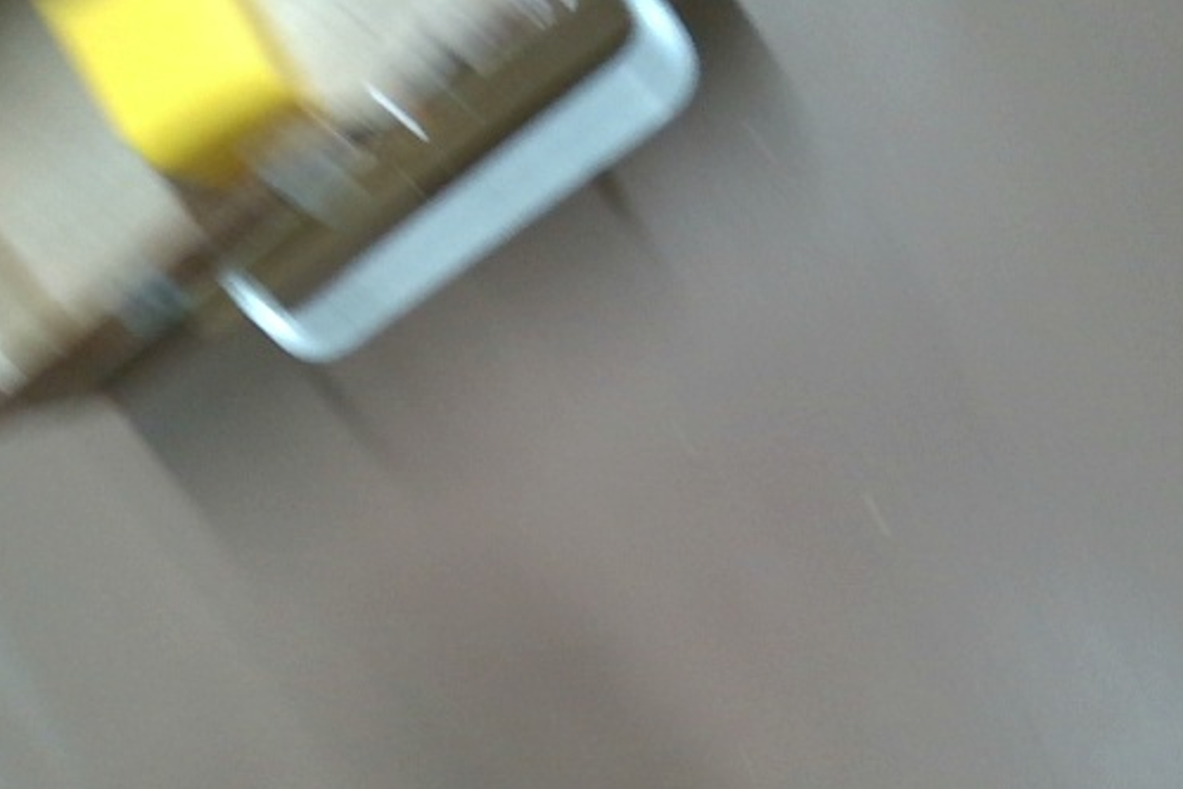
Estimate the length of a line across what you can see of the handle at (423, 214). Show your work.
Physical span ≈ 16.9 cm
Opposite edges: (267, 333), (679, 20)
Apparent span = sqrt((679 - 267)^2 + (333 - 20)^2) = 517 px
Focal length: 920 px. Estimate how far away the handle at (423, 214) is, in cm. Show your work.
Distance = focal length * physical span / apparent span = 920 * 16.9 / 517 = 30.1 cm
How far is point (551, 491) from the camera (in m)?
0.47
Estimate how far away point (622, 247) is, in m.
0.44
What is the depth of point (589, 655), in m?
0.48
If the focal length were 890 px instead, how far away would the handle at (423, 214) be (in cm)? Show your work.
Distance = focal length * physical span / apparent span = 890 * 16.9 / 517 = 29.1 cm
